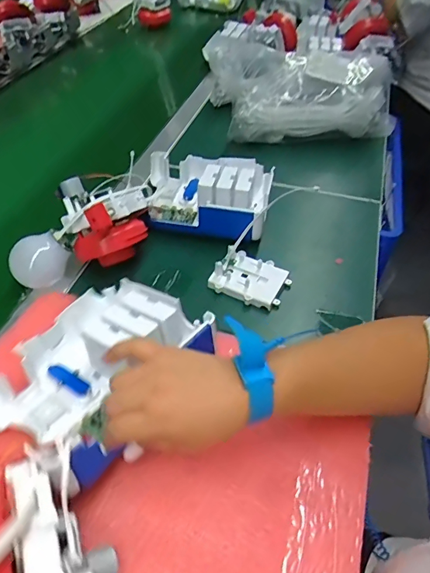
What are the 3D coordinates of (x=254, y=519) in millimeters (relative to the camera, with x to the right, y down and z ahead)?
(31, 180, 334)

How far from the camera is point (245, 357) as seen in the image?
0.325m

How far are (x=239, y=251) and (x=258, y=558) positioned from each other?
0.328 metres

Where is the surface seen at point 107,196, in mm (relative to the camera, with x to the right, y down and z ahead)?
(-129, -108, 521)

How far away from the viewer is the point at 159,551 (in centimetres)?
31.9

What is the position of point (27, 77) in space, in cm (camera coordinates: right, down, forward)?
(-45.9, -51.1, 105.4)

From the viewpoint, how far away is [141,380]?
31.4 centimetres

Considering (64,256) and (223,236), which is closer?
(64,256)

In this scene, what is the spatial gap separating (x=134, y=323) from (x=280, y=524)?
0.198 meters

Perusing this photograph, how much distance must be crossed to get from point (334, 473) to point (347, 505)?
0.025 meters

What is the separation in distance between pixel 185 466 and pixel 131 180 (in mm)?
365

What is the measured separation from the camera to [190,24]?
149.1 centimetres

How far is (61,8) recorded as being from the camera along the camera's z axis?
1.101 m

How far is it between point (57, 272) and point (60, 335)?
0.375 feet

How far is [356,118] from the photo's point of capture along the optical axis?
0.712m

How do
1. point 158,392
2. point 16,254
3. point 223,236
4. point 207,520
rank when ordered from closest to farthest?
point 158,392
point 207,520
point 16,254
point 223,236

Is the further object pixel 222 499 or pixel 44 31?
pixel 44 31

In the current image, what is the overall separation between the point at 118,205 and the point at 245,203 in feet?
0.543

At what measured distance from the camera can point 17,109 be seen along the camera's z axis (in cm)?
103.1

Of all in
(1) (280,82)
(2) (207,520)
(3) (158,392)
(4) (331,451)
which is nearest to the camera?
(3) (158,392)

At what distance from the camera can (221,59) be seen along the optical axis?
821 millimetres

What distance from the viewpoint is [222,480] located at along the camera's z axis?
35.4cm

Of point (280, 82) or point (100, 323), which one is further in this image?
point (280, 82)
